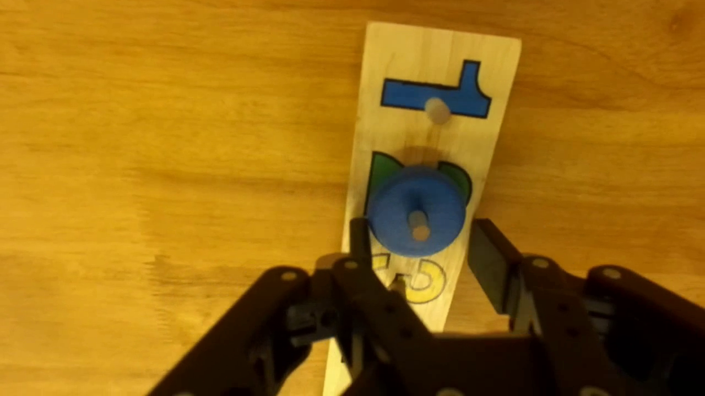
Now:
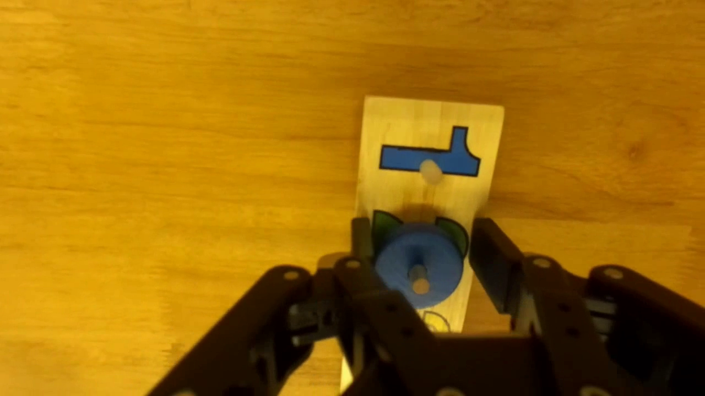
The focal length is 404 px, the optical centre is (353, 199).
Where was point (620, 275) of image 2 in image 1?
on the gripper
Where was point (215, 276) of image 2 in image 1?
[196, 179]
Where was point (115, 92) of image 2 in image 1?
out of view
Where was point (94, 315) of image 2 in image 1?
[67, 224]
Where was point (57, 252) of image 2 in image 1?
[17, 152]
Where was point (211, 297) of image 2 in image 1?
[194, 203]
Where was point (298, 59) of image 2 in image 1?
out of view
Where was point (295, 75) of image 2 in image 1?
out of view
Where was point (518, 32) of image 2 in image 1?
out of view
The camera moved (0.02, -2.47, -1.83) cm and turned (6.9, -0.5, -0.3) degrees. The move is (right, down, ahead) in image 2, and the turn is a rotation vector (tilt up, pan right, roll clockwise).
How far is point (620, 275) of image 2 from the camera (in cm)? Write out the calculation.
In image 1: it moves with the camera, so can't triangulate
Estimated depth ≈ 11.6 cm
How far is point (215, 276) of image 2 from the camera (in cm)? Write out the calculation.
In image 1: (196, 179)
Lens distortion: small
Without the rotation = (196, 179) rotated by (-6.9, 0.5, 0.3) degrees = (200, 227)
Disparity in y = 227 - 276 = -49 px
Pixels from centre = 227 - 199 = 28 px
Depth = (focal length × move down - pixels from centre × move ahead) / disparity = (404 × (-2.47) - 28 × (-1.83)) / (-49) = (-997.88 - (-51.24)) / (-49) = -946.64 / (-49) = 19.3 cm
